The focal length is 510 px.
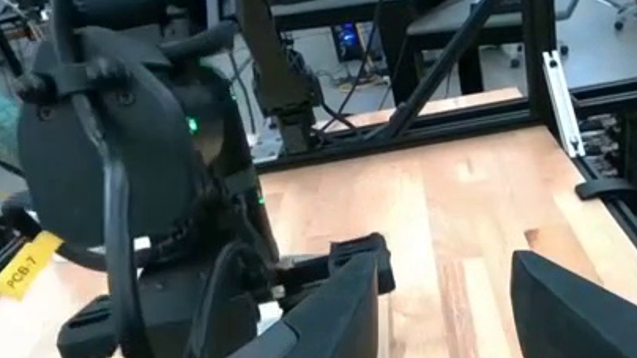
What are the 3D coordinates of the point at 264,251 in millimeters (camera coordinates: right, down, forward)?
(-29, 40, 291)

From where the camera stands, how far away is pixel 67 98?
196 millimetres

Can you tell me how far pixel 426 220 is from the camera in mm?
569

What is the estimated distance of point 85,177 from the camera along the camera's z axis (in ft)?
0.654

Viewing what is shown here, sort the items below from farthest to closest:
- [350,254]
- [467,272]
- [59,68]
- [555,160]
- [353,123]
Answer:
[353,123]
[555,160]
[467,272]
[350,254]
[59,68]

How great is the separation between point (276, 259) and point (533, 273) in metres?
0.230

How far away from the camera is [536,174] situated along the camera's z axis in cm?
59.2

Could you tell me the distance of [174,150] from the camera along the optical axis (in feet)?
0.639

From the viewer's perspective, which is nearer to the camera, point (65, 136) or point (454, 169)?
point (65, 136)

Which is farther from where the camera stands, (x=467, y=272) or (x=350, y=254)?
(x=467, y=272)

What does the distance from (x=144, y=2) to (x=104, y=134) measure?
0.089 meters

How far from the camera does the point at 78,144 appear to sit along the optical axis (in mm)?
198

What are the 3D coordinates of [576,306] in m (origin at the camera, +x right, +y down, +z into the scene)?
(0.039, 0.019, 0.071)

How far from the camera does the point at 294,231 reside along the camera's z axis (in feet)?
2.039

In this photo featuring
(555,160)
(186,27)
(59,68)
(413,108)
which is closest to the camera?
(59,68)

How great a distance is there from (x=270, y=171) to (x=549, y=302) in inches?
28.30

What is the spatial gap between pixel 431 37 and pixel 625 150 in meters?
0.548

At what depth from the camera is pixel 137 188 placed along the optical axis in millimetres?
198

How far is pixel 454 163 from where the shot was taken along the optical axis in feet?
2.198

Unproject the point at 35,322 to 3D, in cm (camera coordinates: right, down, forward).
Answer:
(-29.7, 15.3, 59.0)

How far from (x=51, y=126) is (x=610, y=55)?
3642 mm

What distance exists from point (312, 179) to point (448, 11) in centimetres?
68.7

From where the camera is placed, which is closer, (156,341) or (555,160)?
(156,341)
